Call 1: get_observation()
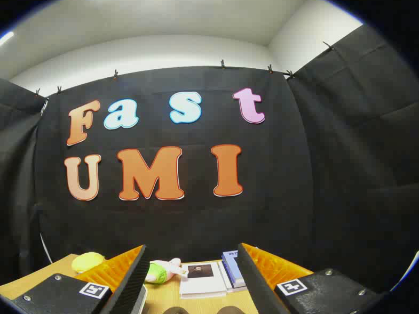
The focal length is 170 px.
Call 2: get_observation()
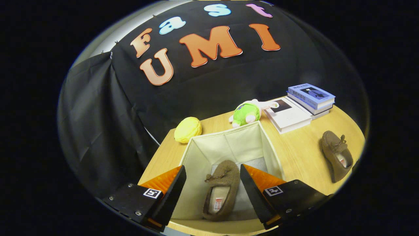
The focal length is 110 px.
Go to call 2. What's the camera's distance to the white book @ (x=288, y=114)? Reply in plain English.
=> The range from the camera to the white book @ (x=288, y=114) is 39.3 cm.
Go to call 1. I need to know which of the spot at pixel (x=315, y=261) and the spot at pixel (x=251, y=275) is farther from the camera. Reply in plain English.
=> For the spot at pixel (x=315, y=261) versus the spot at pixel (x=251, y=275), the deeper object is the spot at pixel (x=315, y=261).
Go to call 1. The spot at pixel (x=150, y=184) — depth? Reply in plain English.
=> The estimated depth of the spot at pixel (x=150, y=184) from the camera is 85.5 cm.
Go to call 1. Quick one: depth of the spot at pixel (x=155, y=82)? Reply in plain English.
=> The camera is separated from the spot at pixel (x=155, y=82) by 101.5 cm.
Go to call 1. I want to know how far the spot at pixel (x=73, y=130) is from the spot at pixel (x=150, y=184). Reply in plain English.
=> Going straight from the spot at pixel (x=73, y=130) to the spot at pixel (x=150, y=184) covers 68.2 cm.
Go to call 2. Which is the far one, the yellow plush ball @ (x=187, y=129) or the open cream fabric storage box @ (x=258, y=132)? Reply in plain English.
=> In terms of distance to the camera, between the yellow plush ball @ (x=187, y=129) and the open cream fabric storage box @ (x=258, y=132) the larger belongs to the yellow plush ball.
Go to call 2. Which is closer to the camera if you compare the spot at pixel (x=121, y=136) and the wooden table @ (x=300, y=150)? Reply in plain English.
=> Between the spot at pixel (x=121, y=136) and the wooden table @ (x=300, y=150), the one closer to the camera is the wooden table @ (x=300, y=150).
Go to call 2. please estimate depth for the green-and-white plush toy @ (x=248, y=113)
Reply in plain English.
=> From where the picture was taken, the green-and-white plush toy @ (x=248, y=113) is about 41.9 cm away.
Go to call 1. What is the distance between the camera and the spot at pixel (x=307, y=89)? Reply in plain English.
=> The spot at pixel (x=307, y=89) has a depth from the camera of 103.2 cm.
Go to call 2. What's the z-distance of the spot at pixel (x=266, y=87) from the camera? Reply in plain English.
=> The camera is separated from the spot at pixel (x=266, y=87) by 65.7 cm.
